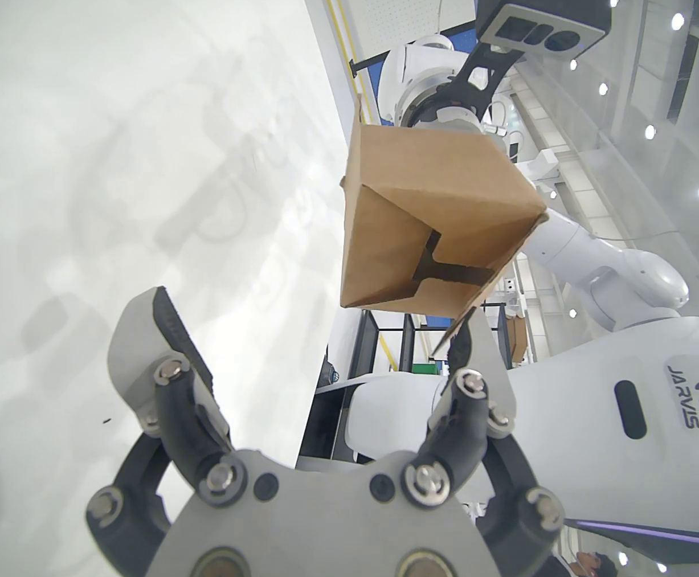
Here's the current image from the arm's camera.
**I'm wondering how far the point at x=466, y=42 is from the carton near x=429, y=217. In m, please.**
3.02 m

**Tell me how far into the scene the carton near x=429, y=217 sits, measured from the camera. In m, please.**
0.12 m

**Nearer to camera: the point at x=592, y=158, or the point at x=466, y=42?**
the point at x=466, y=42

